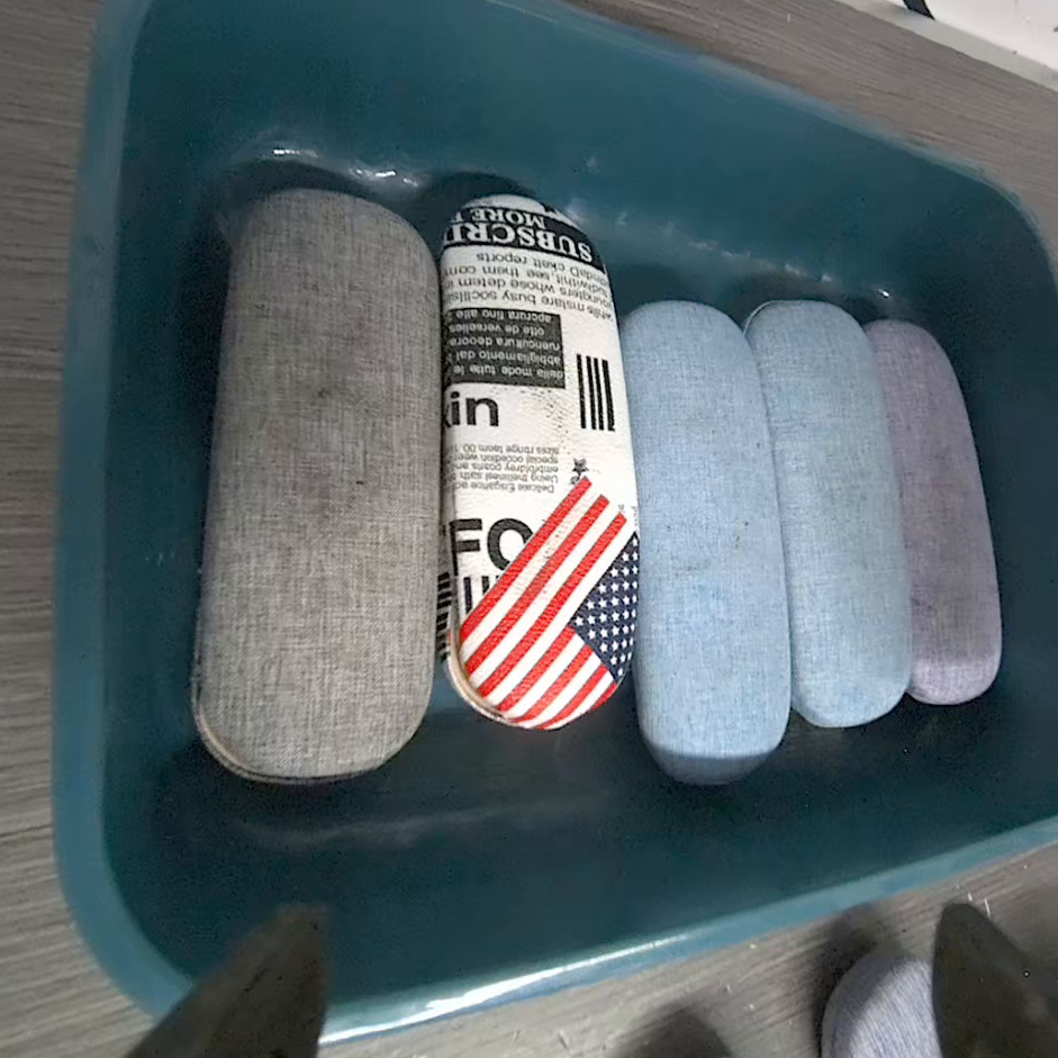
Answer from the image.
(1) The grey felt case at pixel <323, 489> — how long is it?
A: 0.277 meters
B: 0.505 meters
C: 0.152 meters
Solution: C
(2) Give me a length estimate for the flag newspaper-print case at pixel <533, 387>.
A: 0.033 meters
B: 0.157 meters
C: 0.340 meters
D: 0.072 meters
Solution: B
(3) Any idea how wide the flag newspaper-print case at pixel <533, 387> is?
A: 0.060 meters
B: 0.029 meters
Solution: A
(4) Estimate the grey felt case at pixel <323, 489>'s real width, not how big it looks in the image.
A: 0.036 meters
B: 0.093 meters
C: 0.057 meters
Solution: C
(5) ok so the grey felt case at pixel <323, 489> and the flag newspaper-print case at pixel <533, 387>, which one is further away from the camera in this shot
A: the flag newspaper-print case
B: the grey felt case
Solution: A
